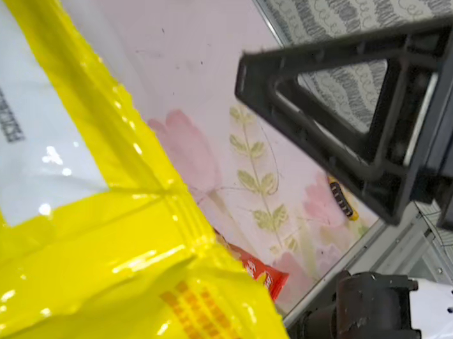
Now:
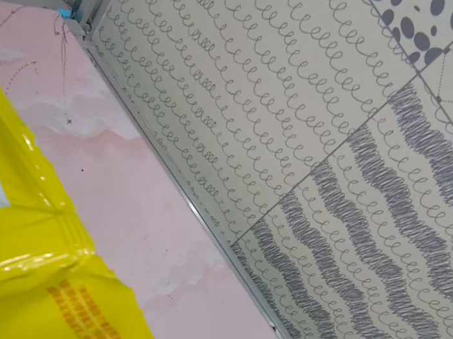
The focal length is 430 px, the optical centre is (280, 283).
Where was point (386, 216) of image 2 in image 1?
out of view
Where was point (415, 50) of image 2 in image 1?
out of view
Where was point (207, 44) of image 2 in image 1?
out of view
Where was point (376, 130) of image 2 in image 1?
out of view
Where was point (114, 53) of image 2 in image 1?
out of view
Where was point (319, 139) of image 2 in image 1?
out of view
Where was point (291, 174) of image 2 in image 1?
out of view
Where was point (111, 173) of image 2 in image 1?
out of view
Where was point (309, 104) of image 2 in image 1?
out of view
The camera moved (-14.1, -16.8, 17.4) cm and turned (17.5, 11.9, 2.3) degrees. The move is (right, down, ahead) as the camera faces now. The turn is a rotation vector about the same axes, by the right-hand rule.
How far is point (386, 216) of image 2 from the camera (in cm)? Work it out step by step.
In image 1: out of view, so can't triangulate
Depth by eye: about 47.5 cm
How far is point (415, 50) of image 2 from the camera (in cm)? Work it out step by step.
In image 1: out of view, so can't triangulate
Depth by eye: about 41.0 cm
